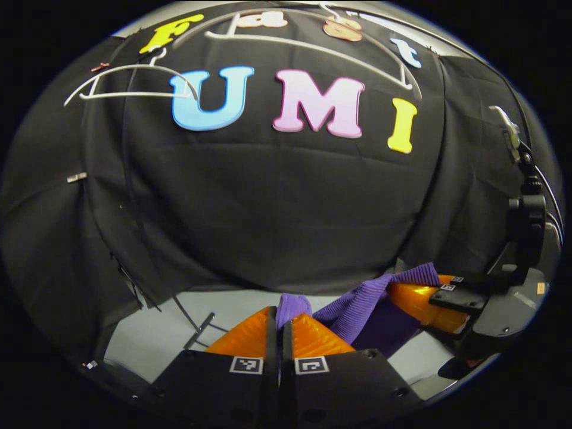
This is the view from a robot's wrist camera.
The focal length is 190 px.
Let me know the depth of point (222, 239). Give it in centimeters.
The camera is 79.7 centimeters from point (222, 239).
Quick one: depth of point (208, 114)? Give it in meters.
About 0.552 meters.
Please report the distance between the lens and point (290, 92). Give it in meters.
0.539 meters, roughly.
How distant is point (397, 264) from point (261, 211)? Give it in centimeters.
Somewhere around 90.0 centimeters.
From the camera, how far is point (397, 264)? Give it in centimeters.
That's 99.6 centimeters.
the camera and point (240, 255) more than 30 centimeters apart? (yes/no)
yes
